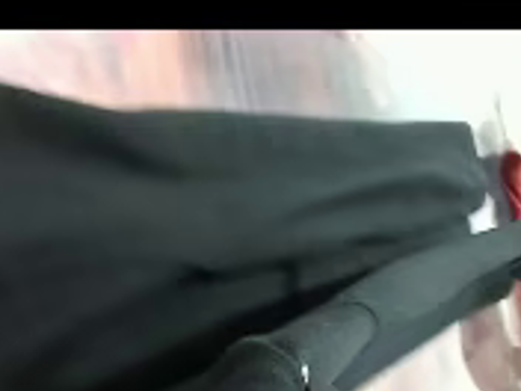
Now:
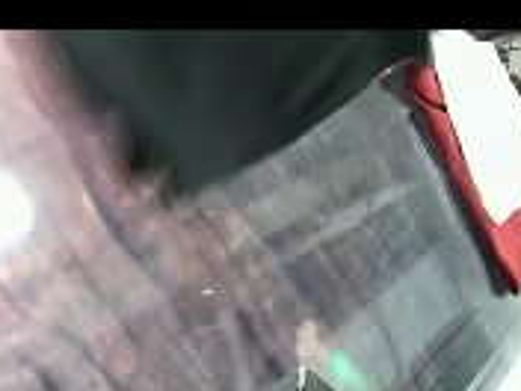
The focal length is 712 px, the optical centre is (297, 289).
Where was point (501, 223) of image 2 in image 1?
out of view
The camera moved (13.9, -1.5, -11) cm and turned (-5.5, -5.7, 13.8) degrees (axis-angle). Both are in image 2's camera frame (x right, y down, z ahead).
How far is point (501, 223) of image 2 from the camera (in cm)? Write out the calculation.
Same point in image 1: out of view, so can't triangulate
Depth by eye ≈ 98.1 cm
